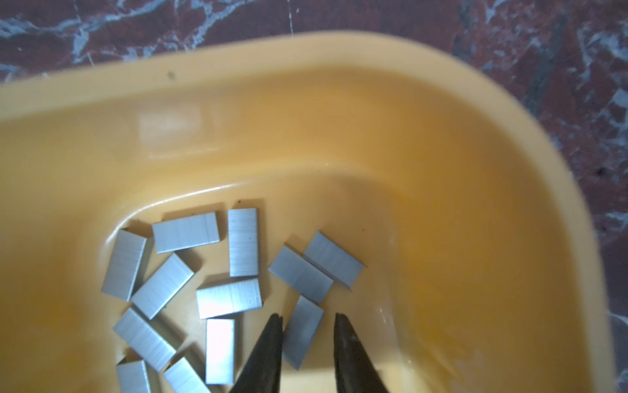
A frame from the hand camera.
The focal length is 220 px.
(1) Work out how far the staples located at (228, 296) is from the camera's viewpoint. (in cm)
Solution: 9.6 cm.
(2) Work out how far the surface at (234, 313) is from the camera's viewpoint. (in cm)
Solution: 10.0 cm.
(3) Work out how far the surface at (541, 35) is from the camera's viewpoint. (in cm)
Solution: 10.8 cm.
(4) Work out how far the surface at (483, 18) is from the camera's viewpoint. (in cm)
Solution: 10.6 cm.
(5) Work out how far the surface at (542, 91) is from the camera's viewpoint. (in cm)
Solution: 10.9 cm.
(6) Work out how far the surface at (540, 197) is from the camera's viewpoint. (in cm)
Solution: 4.1 cm.
